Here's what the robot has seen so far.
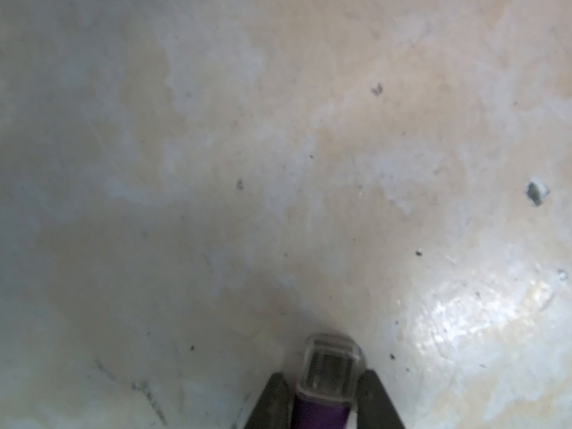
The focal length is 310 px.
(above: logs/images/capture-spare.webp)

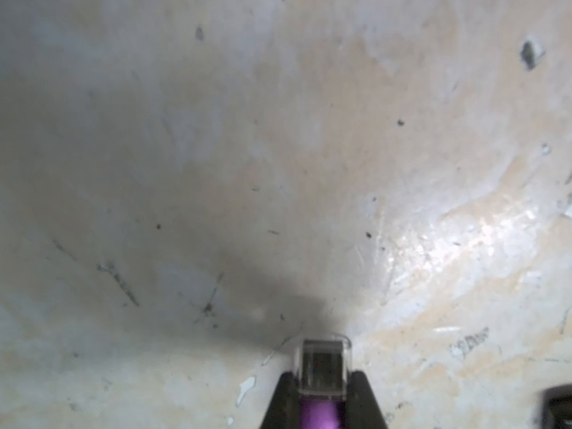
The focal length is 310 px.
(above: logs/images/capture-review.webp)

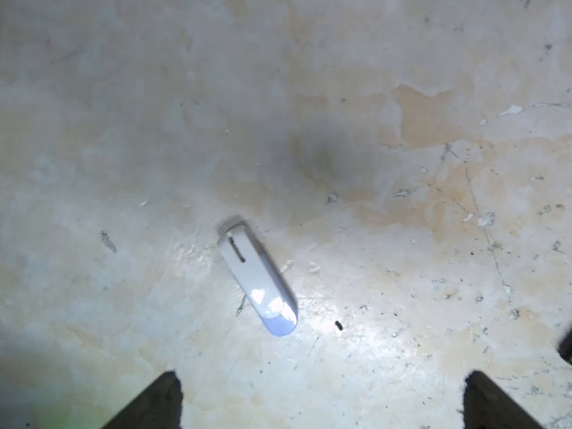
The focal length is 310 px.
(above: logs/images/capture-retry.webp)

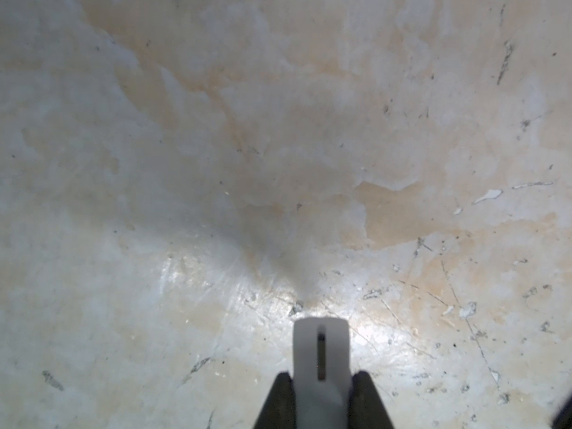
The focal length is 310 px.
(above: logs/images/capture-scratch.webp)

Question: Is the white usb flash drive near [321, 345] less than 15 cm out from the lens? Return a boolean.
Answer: True

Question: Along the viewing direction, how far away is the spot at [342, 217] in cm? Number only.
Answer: 13.7

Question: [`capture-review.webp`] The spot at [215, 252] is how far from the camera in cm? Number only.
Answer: 9.7

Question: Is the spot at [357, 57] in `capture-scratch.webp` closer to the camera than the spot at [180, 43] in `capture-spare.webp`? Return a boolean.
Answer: False

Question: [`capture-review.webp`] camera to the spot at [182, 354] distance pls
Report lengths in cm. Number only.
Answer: 11.1

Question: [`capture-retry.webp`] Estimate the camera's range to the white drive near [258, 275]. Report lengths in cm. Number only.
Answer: 16.0

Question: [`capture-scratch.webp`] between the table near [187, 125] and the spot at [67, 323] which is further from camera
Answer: spot at [67, 323]

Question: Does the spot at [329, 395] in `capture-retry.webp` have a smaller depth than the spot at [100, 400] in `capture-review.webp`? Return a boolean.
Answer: False

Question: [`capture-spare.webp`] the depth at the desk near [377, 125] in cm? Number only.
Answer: 7.0

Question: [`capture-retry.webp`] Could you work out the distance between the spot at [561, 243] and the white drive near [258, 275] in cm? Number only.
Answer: 17.1

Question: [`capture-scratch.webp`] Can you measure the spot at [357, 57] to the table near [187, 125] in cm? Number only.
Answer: 7.4

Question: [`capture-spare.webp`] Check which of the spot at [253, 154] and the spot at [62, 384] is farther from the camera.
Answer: spot at [62, 384]

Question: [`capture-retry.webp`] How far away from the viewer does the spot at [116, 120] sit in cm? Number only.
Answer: 16.1

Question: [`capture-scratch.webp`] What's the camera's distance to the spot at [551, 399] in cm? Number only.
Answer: 15.3

